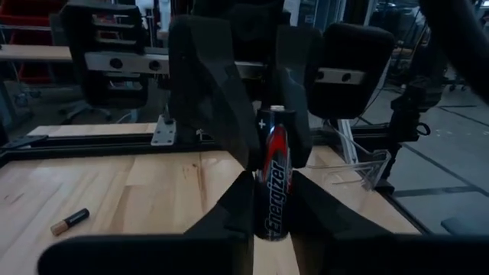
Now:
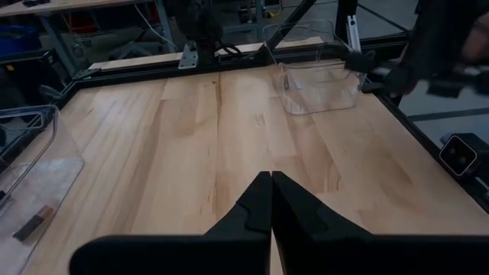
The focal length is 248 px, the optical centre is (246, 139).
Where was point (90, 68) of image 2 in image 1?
[33, 133]
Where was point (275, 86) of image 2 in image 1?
hidden
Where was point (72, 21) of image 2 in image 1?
[23, 70]
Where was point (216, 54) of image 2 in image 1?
[198, 132]
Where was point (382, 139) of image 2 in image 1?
hidden
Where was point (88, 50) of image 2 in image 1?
[34, 101]
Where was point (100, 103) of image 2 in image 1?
[37, 185]
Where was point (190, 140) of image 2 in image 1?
hidden
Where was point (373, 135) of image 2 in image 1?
hidden
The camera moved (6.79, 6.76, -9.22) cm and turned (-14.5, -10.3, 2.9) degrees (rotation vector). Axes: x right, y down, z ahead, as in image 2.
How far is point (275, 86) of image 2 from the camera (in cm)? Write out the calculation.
In image 1: hidden, so can't triangulate
Depth by eye ≈ 59.3 cm
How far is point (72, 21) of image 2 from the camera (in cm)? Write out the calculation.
In image 1: (23, 70)
Lens distortion: small
Without the rotation = (23, 70) rotated by (14.5, 10.3, -2.9) degrees = (73, 21)
Parallax in x = 73 - 72 = 1 px, too small to triangulate
Depth by eye ≈ 296.0 cm
